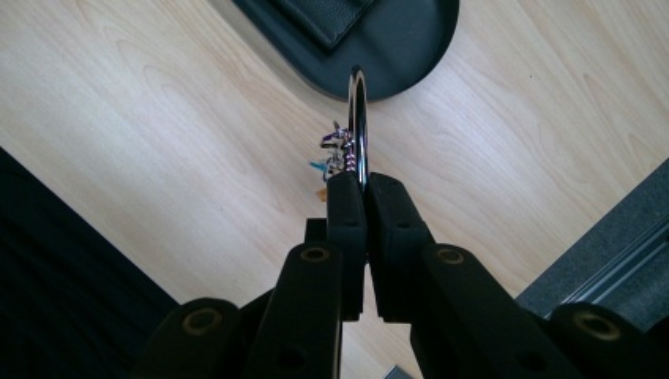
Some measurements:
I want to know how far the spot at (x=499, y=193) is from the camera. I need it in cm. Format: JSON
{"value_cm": 33.1}
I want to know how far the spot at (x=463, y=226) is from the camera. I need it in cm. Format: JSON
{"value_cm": 33.3}
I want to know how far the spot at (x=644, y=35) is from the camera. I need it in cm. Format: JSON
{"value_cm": 31.9}
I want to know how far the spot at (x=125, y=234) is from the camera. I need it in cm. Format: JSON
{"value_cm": 31.5}
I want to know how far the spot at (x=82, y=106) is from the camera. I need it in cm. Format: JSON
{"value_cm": 29.8}
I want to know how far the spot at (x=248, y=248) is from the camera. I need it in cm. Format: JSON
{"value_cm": 32.3}
